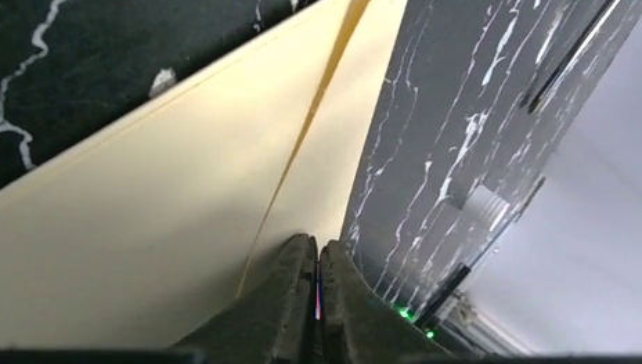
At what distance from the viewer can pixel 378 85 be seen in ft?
0.42

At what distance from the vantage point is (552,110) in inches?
16.64

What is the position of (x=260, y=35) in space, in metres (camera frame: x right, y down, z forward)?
(-0.009, -0.021, 0.086)

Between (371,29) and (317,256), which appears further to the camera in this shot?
(317,256)

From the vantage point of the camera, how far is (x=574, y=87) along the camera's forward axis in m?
0.46

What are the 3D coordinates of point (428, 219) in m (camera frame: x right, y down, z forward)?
(0.050, 0.017, 0.282)

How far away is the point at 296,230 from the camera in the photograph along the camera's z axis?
14.0 centimetres

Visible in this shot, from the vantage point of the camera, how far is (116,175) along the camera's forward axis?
76 millimetres

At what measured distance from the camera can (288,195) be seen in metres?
0.12

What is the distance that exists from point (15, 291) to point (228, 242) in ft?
0.15

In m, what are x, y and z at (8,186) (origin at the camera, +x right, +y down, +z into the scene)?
(-0.034, 0.000, 0.065)

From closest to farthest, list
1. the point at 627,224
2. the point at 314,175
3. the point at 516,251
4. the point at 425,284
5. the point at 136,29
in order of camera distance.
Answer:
the point at 136,29, the point at 314,175, the point at 425,284, the point at 627,224, the point at 516,251

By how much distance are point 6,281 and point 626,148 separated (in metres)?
0.70

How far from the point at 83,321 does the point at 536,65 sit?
0.24 metres

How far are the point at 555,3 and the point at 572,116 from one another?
0.40 m

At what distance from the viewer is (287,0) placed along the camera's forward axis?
0.281ft

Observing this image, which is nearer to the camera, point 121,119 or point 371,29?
point 121,119

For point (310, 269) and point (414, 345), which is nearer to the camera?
point (414, 345)

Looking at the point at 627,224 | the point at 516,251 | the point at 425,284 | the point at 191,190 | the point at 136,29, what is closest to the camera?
the point at 136,29

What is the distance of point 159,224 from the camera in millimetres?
91

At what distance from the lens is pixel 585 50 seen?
0.38 m

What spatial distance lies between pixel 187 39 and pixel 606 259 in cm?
78.0

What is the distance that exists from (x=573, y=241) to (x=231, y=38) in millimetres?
771
